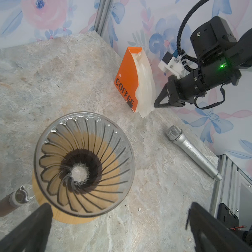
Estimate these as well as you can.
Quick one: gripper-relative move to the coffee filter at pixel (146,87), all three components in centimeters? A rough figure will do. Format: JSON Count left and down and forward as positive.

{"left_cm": -8, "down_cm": 0, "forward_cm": 36}

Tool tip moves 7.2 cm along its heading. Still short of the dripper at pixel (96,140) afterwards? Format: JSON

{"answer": true}

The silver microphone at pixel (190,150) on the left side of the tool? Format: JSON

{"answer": false}

